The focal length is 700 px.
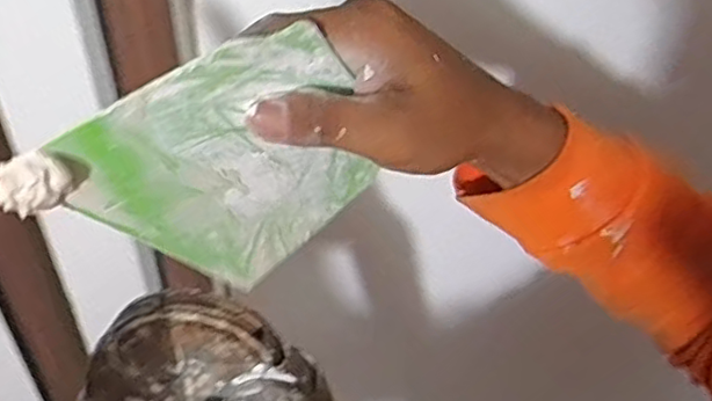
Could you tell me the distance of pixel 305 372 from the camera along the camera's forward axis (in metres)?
0.427

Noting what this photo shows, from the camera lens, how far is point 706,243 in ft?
1.250

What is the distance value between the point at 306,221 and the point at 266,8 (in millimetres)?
276

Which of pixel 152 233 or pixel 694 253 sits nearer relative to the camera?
pixel 152 233

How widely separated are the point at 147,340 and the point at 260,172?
132mm

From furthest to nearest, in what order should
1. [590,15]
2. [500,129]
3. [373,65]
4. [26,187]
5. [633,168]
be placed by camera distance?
1. [590,15]
2. [633,168]
3. [500,129]
4. [373,65]
5. [26,187]

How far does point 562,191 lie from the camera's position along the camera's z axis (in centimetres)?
35.0

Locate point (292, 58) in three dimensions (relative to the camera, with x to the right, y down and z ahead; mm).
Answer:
(-25, -57, 279)

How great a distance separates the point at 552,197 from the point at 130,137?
20.7cm

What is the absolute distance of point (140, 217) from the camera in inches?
12.42

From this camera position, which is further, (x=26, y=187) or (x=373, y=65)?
(x=373, y=65)

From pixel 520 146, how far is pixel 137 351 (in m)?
0.244

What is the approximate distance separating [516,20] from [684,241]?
0.885 ft

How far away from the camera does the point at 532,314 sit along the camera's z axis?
0.802m

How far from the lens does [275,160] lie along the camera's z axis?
0.329 meters

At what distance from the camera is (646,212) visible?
1.197 feet

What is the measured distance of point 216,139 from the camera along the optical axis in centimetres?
29.9

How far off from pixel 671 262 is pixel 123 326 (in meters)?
0.303

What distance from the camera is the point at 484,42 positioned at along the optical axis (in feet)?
1.965

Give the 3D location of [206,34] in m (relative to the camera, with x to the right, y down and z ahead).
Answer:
(-0.129, -0.144, 0.602)

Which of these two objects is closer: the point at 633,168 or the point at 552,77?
the point at 633,168

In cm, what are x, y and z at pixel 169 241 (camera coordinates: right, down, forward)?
(-9.0, 2.0, 33.9)

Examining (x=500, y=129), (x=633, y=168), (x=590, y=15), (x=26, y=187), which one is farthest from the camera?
(x=590, y=15)
